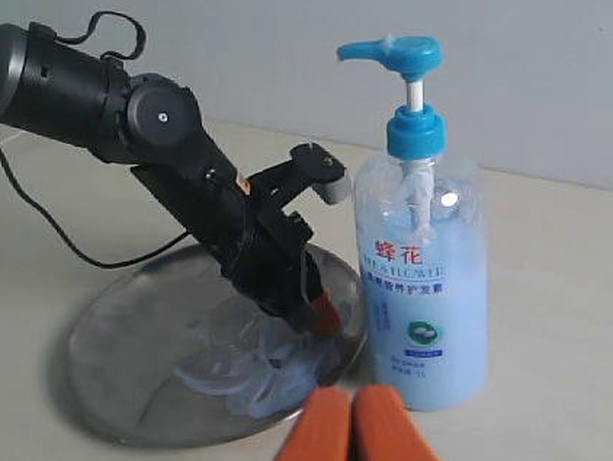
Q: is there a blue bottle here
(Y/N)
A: Y
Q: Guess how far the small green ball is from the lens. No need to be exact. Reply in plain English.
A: I can't find the small green ball in this picture.
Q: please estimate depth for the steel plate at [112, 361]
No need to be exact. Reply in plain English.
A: That's 61 cm.
